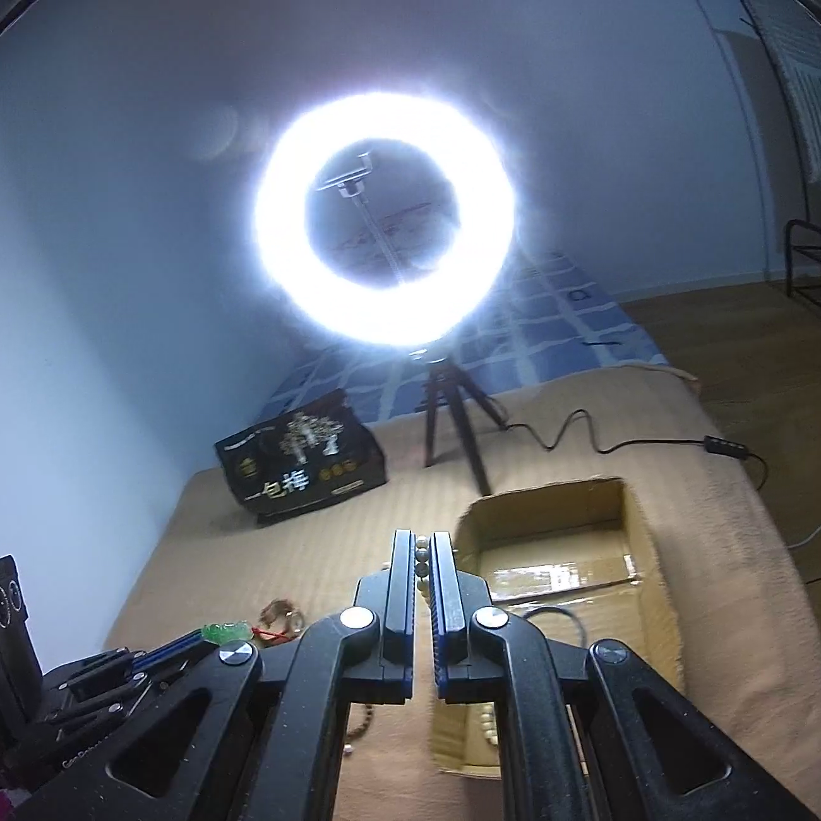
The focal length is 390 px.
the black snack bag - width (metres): 0.15
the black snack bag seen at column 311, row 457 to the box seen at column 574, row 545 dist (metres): 0.37
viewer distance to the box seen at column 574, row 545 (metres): 0.36
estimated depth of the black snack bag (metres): 0.55
